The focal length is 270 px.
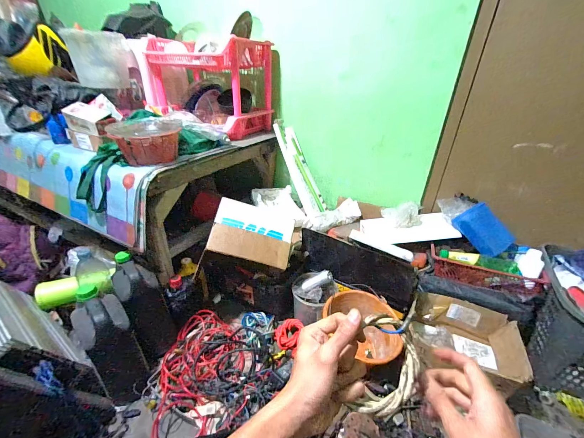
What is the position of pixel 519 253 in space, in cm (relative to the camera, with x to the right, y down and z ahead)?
(77.9, 11.9, 91.4)

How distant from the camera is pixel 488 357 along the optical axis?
83.0 cm

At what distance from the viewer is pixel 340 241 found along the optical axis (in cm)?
98.8

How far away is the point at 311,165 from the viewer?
1.291 meters

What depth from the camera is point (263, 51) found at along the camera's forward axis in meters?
1.108

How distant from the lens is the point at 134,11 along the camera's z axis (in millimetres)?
1117

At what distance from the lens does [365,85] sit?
1.042 meters

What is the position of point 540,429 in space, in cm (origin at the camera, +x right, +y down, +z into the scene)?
(69.5, 58.7, 74.5)

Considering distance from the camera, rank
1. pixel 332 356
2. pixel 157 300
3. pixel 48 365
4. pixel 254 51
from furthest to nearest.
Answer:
pixel 254 51, pixel 157 300, pixel 48 365, pixel 332 356

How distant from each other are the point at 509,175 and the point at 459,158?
6.81 inches

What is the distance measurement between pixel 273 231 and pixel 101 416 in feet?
2.258

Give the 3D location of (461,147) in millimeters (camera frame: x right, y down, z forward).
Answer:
(634, -268, 996)

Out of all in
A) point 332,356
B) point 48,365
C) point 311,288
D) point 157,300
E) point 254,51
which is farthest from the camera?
point 254,51

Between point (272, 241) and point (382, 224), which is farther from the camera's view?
point (382, 224)

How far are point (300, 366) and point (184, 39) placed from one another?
133.6 cm

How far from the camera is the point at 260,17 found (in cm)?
102.8

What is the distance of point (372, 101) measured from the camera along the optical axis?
3.474ft

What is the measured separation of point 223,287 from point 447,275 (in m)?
0.825

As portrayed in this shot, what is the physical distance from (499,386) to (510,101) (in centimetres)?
87.1

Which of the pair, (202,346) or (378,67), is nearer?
(202,346)

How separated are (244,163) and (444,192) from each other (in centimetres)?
85.3

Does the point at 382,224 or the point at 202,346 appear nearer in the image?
the point at 202,346

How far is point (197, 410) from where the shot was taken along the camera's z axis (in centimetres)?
74.1
